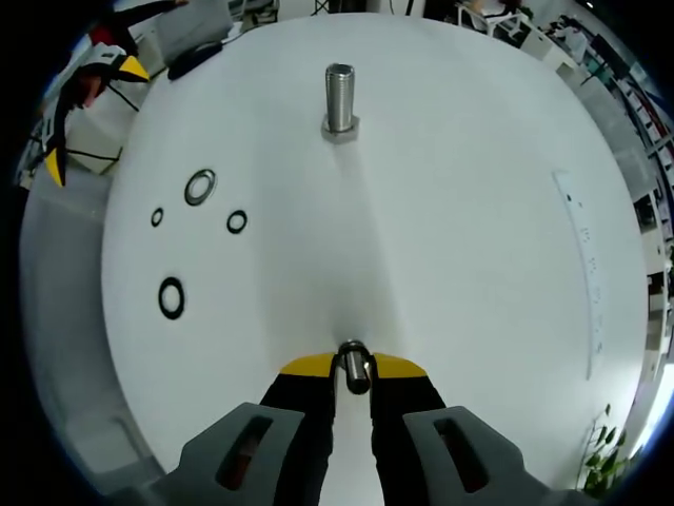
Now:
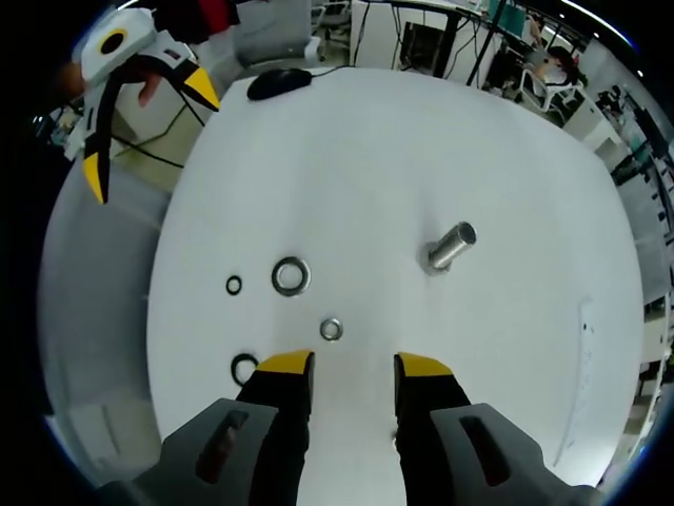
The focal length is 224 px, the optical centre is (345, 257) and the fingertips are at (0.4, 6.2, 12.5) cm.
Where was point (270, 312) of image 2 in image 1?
[184, 227]
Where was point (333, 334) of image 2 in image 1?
[240, 225]
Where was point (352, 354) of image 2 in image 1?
[269, 248]
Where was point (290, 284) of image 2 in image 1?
[199, 192]
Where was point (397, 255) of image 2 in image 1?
[299, 137]
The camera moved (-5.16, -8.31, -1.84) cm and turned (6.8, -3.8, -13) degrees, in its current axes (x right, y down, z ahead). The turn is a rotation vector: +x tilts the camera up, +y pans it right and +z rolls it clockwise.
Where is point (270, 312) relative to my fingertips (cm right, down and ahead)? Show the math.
In image 1: (184, 227)
Lens distortion: too large to triangulate
Estimated depth ≈ 18.1 cm
Right of the camera ≈ -6.5 cm
Down from the camera ≈ 4.7 cm
From the fingertips = (right, down, depth) - fingertips = (-6.5, 4.7, 18.1) - (0.4, 6.2, 12.5) = (-6.9, -1.5, 5.6) cm
Between the fingers? no
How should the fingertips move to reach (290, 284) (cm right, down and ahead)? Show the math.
In image 1: (199, 192)
Lens distortion: too large to triangulate
Estimated depth ≈ 18.8 cm
Right of the camera ≈ -4.8 cm
Down from the camera ≈ 2.2 cm
From the fingertips = (right, down, depth) - fingertips = (-4.8, 2.2, 18.8) - (0.4, 6.2, 12.5) = (-5.2, -4.0, 6.3) cm
Between the fingers? no
